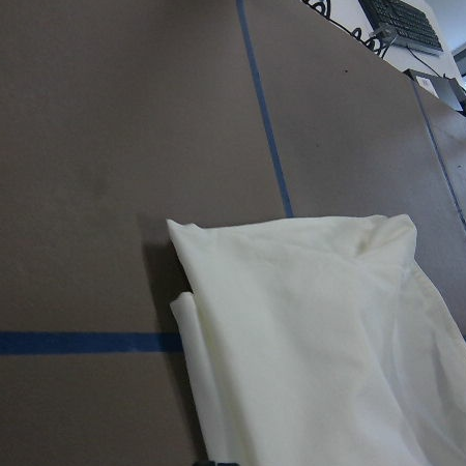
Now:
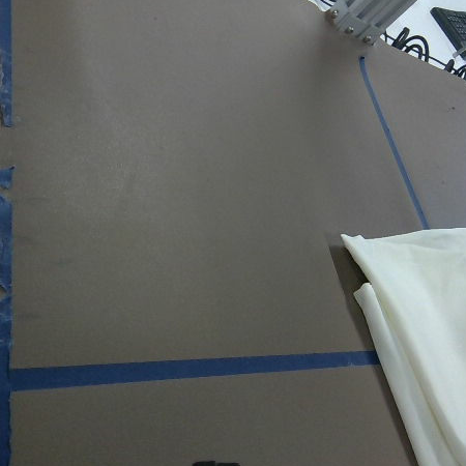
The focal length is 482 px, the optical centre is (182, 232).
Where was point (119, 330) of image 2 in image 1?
out of view
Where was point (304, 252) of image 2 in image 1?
[115, 235]
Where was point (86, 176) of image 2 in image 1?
out of view
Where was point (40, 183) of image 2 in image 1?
out of view
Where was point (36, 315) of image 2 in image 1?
out of view
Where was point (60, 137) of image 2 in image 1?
out of view
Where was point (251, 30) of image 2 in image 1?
out of view
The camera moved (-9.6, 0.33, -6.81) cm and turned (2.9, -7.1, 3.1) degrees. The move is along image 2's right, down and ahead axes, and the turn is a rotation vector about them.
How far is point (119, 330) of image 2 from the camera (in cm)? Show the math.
Same point in image 1: out of view, so can't triangulate
Depth by eye ≈ 25.8 cm
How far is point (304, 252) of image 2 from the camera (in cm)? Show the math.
Same point in image 1: (115, 235)
Lens distortion: small
With the camera's turn undone = (115, 235) rotated by (-2.9, 7.1, -3.1) degrees = (176, 261)
Parallax in x = 176 - 304 = -128 px
Pixels from centre = 176 - 182 = -6 px
Depth = (focal length · move right - pixels from centre · move ahead) / parallax = (482 · (-9.6) - (-6) · (-6.81)) / (-128) = (-4627.2 - 40.86) / (-128) = -4668.06 / (-128) = 36.5 cm
